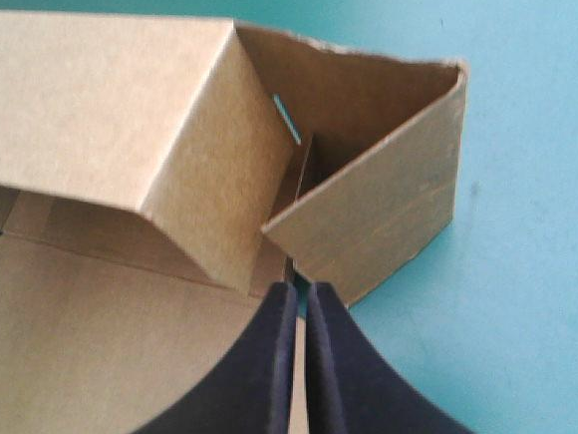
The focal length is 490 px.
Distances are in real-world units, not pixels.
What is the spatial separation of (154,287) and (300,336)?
1.006 feet

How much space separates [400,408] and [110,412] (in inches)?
14.11

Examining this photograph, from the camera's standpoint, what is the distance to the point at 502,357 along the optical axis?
317mm

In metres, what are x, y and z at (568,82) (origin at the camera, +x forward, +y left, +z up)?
(0.354, -0.203, 0.098)

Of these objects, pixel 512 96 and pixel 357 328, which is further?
pixel 512 96

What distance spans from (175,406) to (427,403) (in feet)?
0.12

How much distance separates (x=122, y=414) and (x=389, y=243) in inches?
9.33

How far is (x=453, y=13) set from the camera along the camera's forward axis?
395mm

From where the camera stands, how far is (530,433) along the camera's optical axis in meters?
0.30

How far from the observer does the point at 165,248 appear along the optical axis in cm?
40.5

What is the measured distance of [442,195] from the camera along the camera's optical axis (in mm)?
270

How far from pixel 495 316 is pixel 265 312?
26.6 cm

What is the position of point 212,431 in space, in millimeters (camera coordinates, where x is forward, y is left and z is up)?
(64, 10, -27)

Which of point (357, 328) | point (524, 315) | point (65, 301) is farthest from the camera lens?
point (65, 301)

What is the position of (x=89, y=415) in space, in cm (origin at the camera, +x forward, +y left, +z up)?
(38.0, 14.8, -14.7)

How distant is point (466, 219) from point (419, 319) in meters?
0.08

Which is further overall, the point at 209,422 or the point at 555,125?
the point at 555,125

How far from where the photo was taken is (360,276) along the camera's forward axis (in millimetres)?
307

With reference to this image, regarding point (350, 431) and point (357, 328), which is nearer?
point (350, 431)

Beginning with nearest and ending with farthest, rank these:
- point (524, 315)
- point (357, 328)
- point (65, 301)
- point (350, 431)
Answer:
1. point (350, 431)
2. point (357, 328)
3. point (524, 315)
4. point (65, 301)

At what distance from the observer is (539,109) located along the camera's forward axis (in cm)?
35.4

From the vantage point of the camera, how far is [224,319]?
37.3cm

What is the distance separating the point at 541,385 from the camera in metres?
0.31
